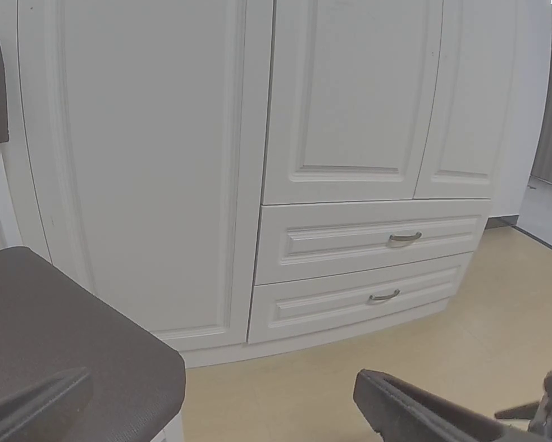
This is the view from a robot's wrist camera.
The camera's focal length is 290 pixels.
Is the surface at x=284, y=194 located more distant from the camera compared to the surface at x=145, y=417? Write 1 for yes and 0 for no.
1
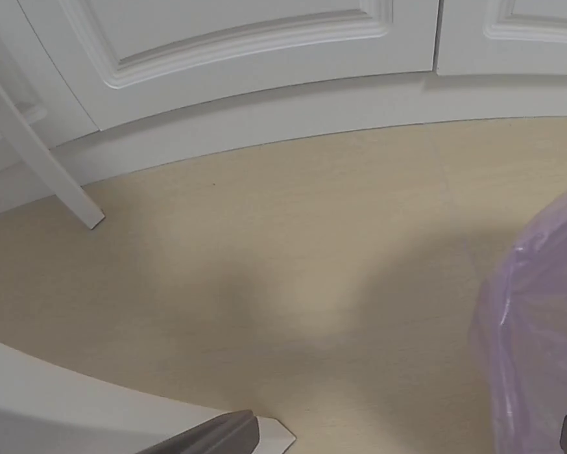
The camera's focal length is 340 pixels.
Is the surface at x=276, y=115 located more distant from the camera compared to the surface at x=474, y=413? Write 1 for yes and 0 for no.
1
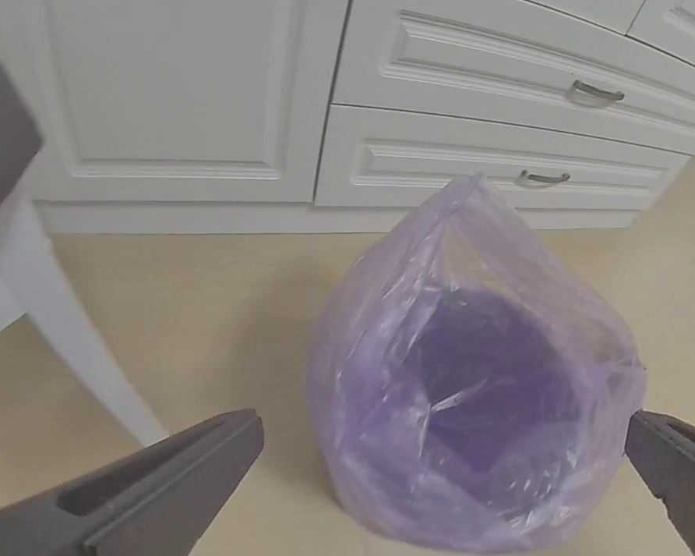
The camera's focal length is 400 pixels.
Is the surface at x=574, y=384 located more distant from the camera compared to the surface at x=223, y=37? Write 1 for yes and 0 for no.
0
